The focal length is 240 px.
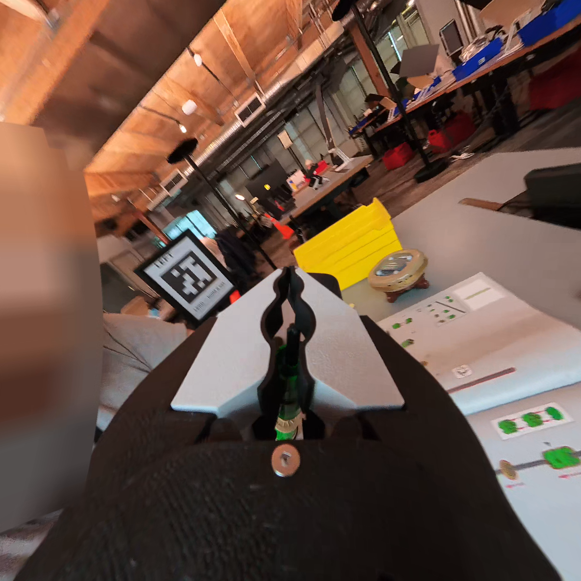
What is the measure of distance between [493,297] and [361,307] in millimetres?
213

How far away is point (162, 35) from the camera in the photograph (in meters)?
2.204

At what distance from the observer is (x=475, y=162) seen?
2425mm

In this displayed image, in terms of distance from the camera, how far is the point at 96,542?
4.0cm

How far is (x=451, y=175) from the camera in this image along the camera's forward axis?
2.536 meters

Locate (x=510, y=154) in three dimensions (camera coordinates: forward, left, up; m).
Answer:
(0.595, -0.538, 0.333)

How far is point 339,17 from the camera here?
2511 millimetres

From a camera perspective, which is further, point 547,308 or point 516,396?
point 547,308

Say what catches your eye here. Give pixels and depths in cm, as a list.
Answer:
- green segment (287, 405): 12.4 cm

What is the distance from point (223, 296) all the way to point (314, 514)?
1008 mm

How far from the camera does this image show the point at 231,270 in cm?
345.4

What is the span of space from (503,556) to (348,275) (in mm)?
545

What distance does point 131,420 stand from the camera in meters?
0.061

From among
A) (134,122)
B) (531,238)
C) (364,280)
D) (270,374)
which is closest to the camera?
(270,374)

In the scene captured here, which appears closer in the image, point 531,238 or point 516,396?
point 516,396

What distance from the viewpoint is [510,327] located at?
27.6 cm

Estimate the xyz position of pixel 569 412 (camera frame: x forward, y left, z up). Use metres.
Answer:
(0.198, -0.226, -0.099)

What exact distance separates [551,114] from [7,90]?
5.086 m
